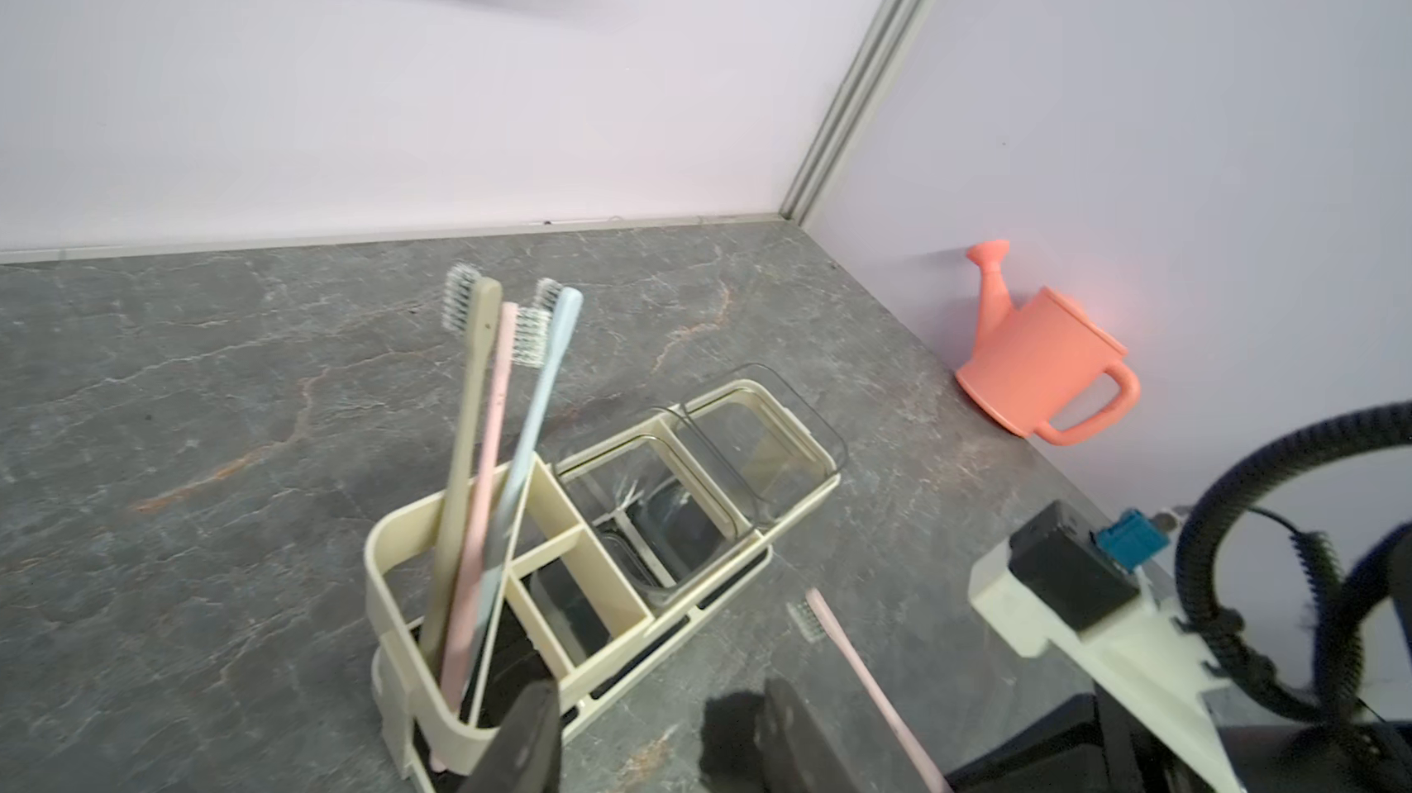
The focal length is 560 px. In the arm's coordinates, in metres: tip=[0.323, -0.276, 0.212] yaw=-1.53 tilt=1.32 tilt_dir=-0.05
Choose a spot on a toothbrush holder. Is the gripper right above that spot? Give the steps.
Toothbrush holder: at (599, 573)
Spot straight below the gripper: below the picture
Error right in the picture ~ 0.011 m
Error up in the picture ~ 0.079 m
Picture right, in the arm's axes = (cos(yaw), sin(yaw)) = (cos(-1.53), sin(-1.53)) = (0.041, -0.999)
Picture up, in the arm's axes = (-sin(yaw), cos(yaw)) = (0.999, 0.041)
Move = error right * picture right + error up * picture up = 0.011 * (0.041, -0.999) + 0.079 * (0.999, 0.041) = (0.079, -0.008) m
Goal = tip + move = (0.323, -0.276) + (0.079, -0.008) = (0.402, -0.284) m
Distance to move = sqrt(0.079**2 + (-0.008)**2) = 0.079 m
Lined up (within 0.02 m)? 0.079 >= 0.02, so no
